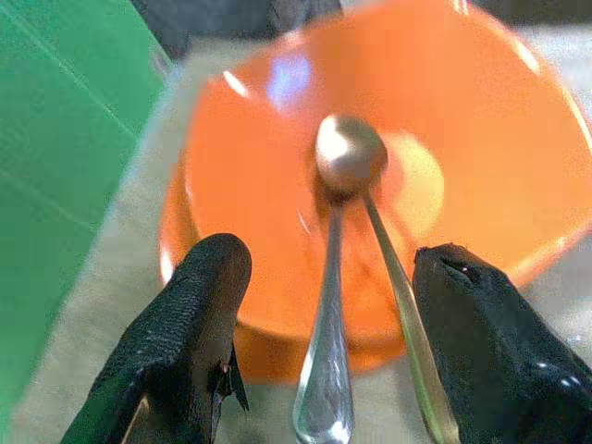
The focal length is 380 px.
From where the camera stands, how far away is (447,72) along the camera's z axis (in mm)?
213

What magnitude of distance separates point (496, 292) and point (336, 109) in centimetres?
19.0

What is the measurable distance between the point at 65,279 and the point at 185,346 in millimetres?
276

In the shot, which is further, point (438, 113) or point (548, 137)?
point (438, 113)

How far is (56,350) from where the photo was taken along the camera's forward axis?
283mm

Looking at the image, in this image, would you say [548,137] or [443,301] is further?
[548,137]

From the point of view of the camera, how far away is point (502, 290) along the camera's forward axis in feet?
0.24

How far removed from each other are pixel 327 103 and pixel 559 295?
0.559ft

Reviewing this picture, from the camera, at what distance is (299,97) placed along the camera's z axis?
9.54 inches

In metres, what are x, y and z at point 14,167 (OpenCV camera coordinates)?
(-0.190, -0.037, 0.252)

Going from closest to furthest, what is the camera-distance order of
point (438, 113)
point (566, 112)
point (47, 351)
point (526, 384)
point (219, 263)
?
point (526, 384) < point (219, 263) < point (566, 112) < point (438, 113) < point (47, 351)

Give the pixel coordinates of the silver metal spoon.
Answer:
(335,278)

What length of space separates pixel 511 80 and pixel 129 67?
0.971 feet

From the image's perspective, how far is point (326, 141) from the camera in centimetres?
23.4

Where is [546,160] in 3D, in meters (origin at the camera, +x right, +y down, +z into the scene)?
(0.113, -0.029, 0.172)

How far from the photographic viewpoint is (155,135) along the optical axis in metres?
0.35

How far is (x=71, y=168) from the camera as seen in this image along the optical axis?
0.943 ft

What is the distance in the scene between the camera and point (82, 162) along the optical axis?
296mm
